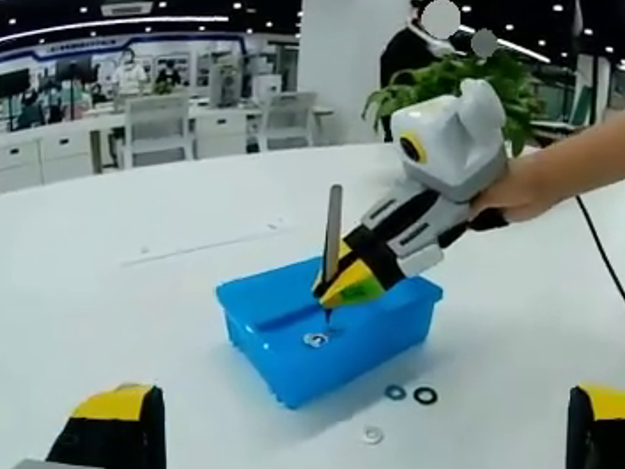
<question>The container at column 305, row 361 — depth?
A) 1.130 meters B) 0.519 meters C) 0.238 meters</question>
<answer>C) 0.238 meters</answer>
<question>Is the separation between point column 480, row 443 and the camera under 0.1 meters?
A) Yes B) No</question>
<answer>B) No</answer>
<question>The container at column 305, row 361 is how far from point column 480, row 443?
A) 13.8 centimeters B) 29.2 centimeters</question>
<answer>A) 13.8 centimeters</answer>
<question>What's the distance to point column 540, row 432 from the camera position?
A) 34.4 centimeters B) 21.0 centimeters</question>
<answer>B) 21.0 centimeters</answer>
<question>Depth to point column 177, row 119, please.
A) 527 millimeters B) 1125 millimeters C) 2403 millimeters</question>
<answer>C) 2403 millimeters</answer>
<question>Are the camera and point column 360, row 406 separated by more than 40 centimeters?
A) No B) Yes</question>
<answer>A) No</answer>
